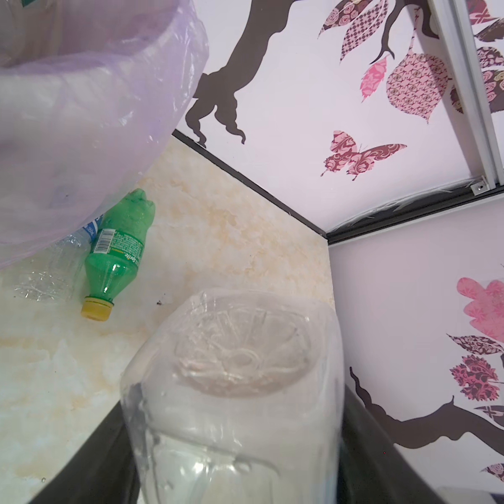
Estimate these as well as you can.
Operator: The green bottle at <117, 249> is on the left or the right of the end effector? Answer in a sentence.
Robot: With respect to the fingers, the green bottle at <117, 249> is located on the left.
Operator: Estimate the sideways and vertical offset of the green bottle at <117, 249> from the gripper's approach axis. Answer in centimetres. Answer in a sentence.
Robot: It's 13 centimetres to the left and 7 centimetres down in the gripper's frame.
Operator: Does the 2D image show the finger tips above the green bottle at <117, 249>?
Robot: No.
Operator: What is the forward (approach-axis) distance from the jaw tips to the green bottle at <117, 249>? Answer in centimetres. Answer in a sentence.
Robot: Along the gripper's pointing direction, the green bottle at <117, 249> lies ahead of the fingertips by 23 centimetres.
